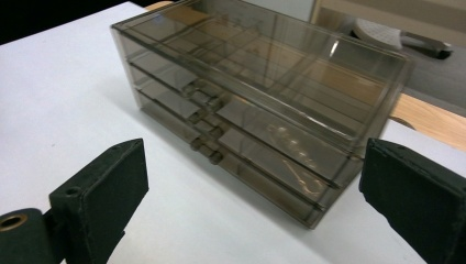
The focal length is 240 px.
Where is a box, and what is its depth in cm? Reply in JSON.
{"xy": [258, 109], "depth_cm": 15.6}
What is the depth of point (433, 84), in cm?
133.6
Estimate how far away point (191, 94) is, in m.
0.183
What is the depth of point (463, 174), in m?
0.244
